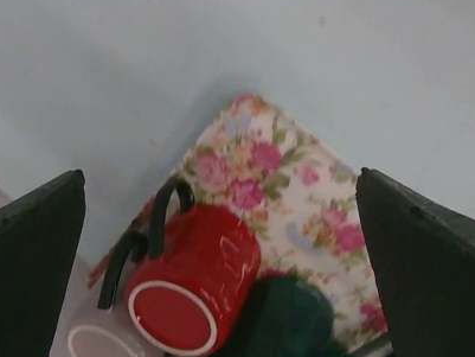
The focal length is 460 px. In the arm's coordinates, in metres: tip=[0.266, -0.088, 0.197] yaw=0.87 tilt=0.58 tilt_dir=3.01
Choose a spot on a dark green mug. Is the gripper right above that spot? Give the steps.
Dark green mug: pixel (282, 349)
Where the gripper would land: (316, 48)
Gap right in the picture ~ 0.001 m
Gap up in the picture ~ -0.204 m
Picture right, in the arm's axes = (cos(yaw), sin(yaw)) = (cos(0.87), sin(0.87)) = (0.645, 0.764)
Picture up, in the arm's axes = (-sin(yaw), cos(yaw)) = (-0.764, 0.645)
Move = gap right * picture right + gap up * picture up = 0.001 * (0.645, 0.764) + (-0.204) * (-0.764, 0.645) = (0.157, -0.131) m
Target = tip + move = (0.266, -0.088) + (0.157, -0.131) = (0.423, -0.219) m
Length of the move = sqrt(0.157**2 + (-0.131)**2) = 0.204 m
Lined up (within 0.02 m)? 0.204 >= 0.02, so no
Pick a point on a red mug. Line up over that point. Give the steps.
Red mug: pixel (196, 278)
Where the gripper would land: (316, 48)
Gap right in the picture ~ -0.060 m
Gap up in the picture ~ -0.149 m
Picture right, in the arm's axes = (cos(yaw), sin(yaw)) = (cos(0.87), sin(0.87)) = (0.645, 0.764)
Picture up, in the arm's axes = (-sin(yaw), cos(yaw)) = (-0.764, 0.645)
Move = gap right * picture right + gap up * picture up = -0.060 * (0.645, 0.764) + (-0.149) * (-0.764, 0.645) = (0.075, -0.142) m
Target = tip + move = (0.266, -0.088) + (0.075, -0.142) = (0.341, -0.230) m
Length of the move = sqrt(0.075**2 + (-0.142)**2) = 0.161 m
Lined up before the move (within 0.02 m)? 0.161 >= 0.02, so no
